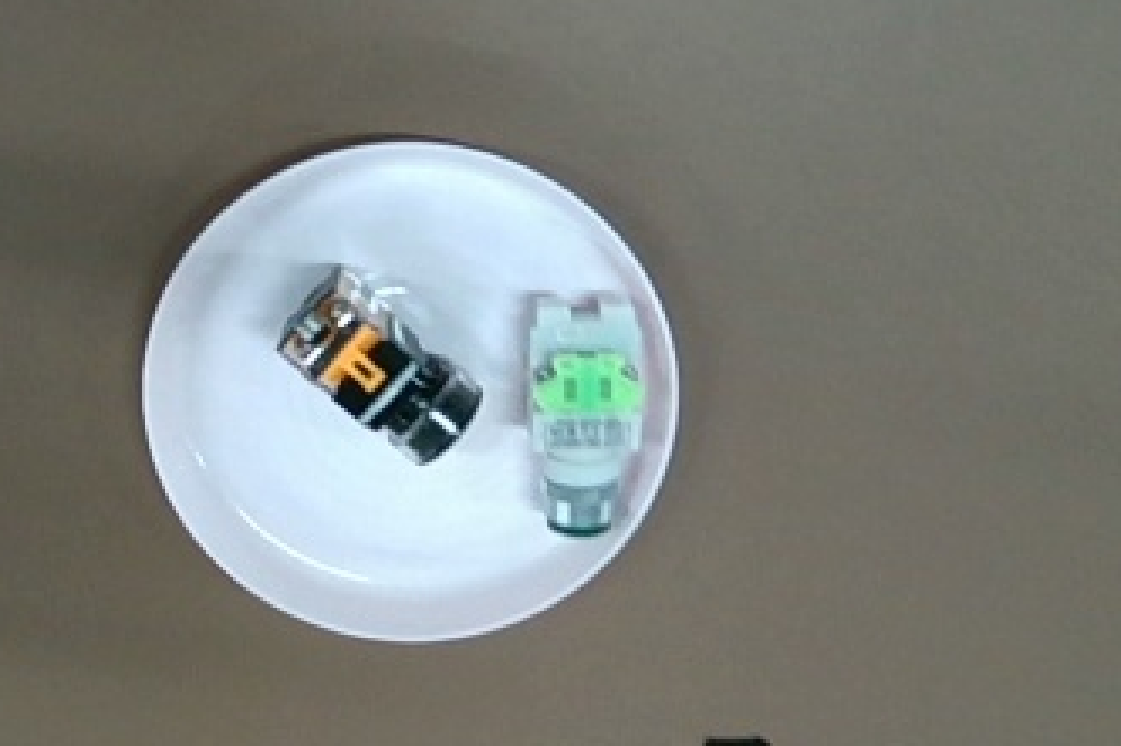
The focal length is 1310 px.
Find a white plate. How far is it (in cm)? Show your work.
Pixel: (369, 541)
Edge pixels: (143, 391), (676, 391)
Size in the image = 676 - 143 = 533 px
Physical size ≈ 18.4 cm
Depth = focal length * physical size / size in the image = 1310 * 18.4 / 533 = 45.2 cm
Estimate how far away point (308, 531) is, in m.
0.478
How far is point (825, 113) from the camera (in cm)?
43.6
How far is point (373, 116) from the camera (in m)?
0.440
